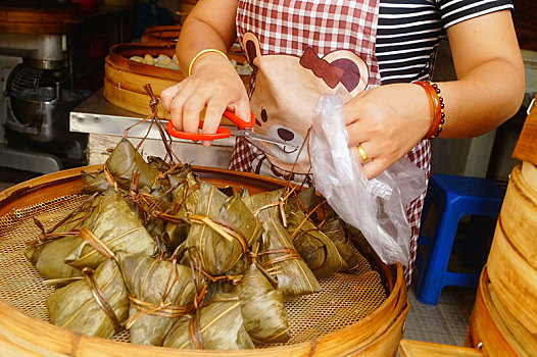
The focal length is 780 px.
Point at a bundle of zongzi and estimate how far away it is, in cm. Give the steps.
Location: (212, 327)
Opposite edges: (165, 339), (242, 320)
Apparent size = √((242 - 165)² + (339 - 320)²) = 79 px
Actual size ≈ 9.2 cm
Depth = focal length · actual size / apparent size = 780 · 9.2 / 79 = 90.8 cm
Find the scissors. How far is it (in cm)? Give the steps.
Location: (228, 131)
Opposite edges: (166, 128), (297, 145)
Apparent size = √((297 - 166)² + (145 - 128)²) = 132 px
Actual size ≈ 18.9 cm
Depth = focal length · actual size / apparent size = 780 · 18.9 / 132 = 111.7 cm
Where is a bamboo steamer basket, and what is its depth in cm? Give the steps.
Location: (142, 74)
Opposite edges: (104, 81), (245, 60)
Apparent size = √((245 - 104)² + (81 - 60)²) = 143 px
Actual size ≈ 33.8 cm
Depth = focal length · actual size / apparent size = 780 · 33.8 / 143 = 184.4 cm
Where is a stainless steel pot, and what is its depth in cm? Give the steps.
Location: (44, 113)
Opposite edges: (8, 120), (84, 98)
Apparent size = √((84 - 8)² + (120 - 98)²) = 79 px
Actual size ≈ 29.4 cm
Depth = focal length · actual size / apparent size = 780 · 29.4 / 79 = 290.3 cm
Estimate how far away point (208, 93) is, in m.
1.09
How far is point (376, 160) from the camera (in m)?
1.03
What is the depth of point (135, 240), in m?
1.00
